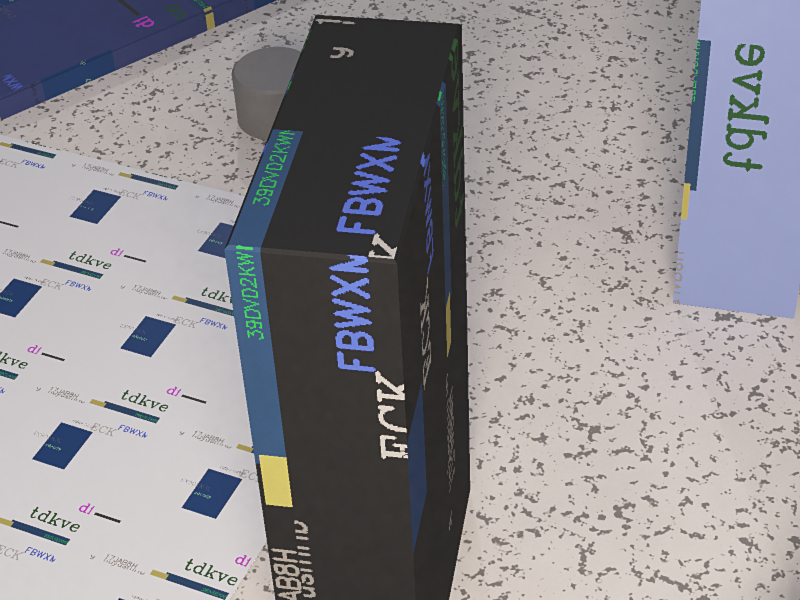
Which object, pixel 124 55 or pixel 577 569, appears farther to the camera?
pixel 124 55

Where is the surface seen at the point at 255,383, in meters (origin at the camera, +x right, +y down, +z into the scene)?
(-0.033, 0.019, 0.383)

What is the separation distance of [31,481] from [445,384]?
0.17 m

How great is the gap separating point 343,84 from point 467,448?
156 mm

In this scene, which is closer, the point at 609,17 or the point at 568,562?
the point at 568,562

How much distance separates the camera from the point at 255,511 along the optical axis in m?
0.53

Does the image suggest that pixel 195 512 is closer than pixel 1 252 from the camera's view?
Yes

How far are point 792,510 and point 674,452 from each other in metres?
0.04

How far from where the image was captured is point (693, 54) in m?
0.71

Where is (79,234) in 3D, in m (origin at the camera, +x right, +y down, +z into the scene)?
(-0.122, -0.025, 0.638)

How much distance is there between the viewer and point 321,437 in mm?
391

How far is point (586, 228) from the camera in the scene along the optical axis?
0.63 m

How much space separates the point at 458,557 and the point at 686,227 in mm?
143

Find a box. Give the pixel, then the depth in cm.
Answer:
[359, 314], 36.2 cm

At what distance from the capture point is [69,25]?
730mm

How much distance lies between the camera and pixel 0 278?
621mm

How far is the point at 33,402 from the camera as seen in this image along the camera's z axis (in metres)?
0.57

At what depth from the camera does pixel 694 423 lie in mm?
553
